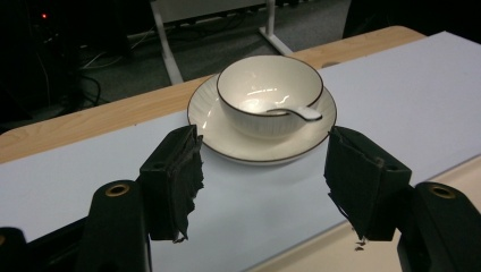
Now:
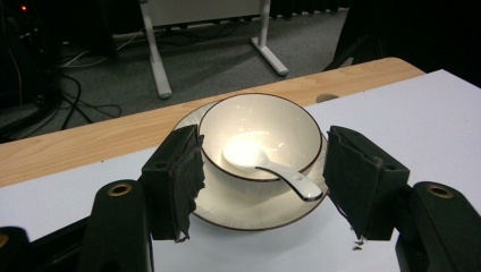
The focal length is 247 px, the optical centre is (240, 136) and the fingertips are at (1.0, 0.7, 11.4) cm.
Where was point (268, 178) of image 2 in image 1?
[278, 114]
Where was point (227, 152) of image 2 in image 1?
[241, 107]
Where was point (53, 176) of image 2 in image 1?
[97, 138]
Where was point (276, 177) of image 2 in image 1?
[285, 112]
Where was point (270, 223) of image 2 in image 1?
[283, 156]
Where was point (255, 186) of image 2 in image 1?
[267, 122]
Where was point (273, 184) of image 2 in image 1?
[283, 119]
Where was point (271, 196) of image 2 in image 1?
[282, 134]
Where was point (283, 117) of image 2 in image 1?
[288, 73]
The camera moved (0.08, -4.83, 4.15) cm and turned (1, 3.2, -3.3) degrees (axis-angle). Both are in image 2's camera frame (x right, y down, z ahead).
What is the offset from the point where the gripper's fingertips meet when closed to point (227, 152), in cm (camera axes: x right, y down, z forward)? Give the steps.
In image 1: (241, 107)
Lens distortion: small
Corrected for the turn = (241, 107) rotated by (-1, -3.2, 3.3) degrees = (229, 111)
Shift in y = 111 - 152 = -41 px
Pixels from centre = 111 - 136 = -25 px
Depth = (focal length · move down - pixels from centre · move ahead) / shift = (247 · (-4.83) - (-25) · 4.15) / (-41) = (-1193.01 - (-103.75)) / (-41) = -1089.26 / (-41) = 26.6 cm
Right of the camera = (x - centre x) · depth / focal length = (227 - 240) · 26.6 / 247 = -1.4 cm
Down from the camera = (y - centre y) · depth / focal length = (152 - 136) · 26.6 / 247 = 1.7 cm
From the fingertips = (right, down, depth) - fingertips = (-1.4, 1.7, 26.6) - (1.0, 0.7, 11.4) = (-2.4, 1.0, 15.2) cm
Between the fingers? no
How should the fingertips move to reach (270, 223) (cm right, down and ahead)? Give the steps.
In image 1: (283, 156)
Lens distortion: small
Corrected for the turn = (283, 156) rotated by (-1, -3.2, 3.3) degrees = (268, 162)
Shift in y = 162 - 223 = -61 px
Pixels from centre = 162 - 136 = 26 px
Depth = (focal length · move down - pixels from centre · move ahead) / shift = (247 · (-4.83) - 26 · 4.15) / (-61) = (-1193.01 - 107.9) / (-61) = -1300.91 / (-61) = 21.3 cm
Right of the camera = (x - centre x) · depth / focal length = (270 - 240) · 21.3 / 247 = 2.6 cm
Down from the camera = (y - centre y) · depth / focal length = (223 - 136) · 21.3 / 247 = 7.5 cm
From the fingertips = (right, down, depth) - fingertips = (2.6, 7.5, 21.3) - (1.0, 0.7, 11.4) = (1.6, 6.8, 9.9) cm
Between the fingers? no
